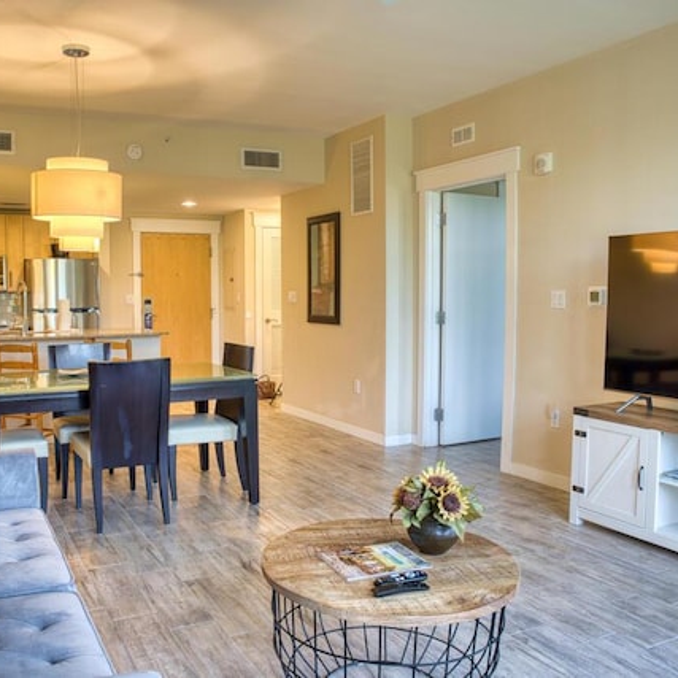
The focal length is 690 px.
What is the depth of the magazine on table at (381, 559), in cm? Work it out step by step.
Opposite edges: (317, 552), (430, 567)
Physical size across the view ≈ 34.5 cm
Size in pixels = √((430 - 317)² + (567 - 552)²) = 114 px
Distance from the camera = focal length · physical size / size in pixels = 690 · 34.5 / 114 = 208.8 cm
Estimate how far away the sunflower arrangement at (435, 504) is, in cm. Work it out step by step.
Opposite edges: (389, 511), (481, 511)
Physical size across the view ≈ 28.3 cm
Size in pixels = 481 - 389 = 92 px
Distance from the camera = focal length · physical size / size in pixels = 690 · 28.3 / 92 = 212.2 cm
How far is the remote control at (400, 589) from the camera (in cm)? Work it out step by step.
Opposite edges: (372, 593), (428, 584)
Physical size across the view ≈ 15.4 cm
Size in pixels = √((428 - 372)² + (593 - 584)²) = 57 px
Distance from the camera = focal length · physical size / size in pixels = 690 · 15.4 / 57 = 186.4 cm
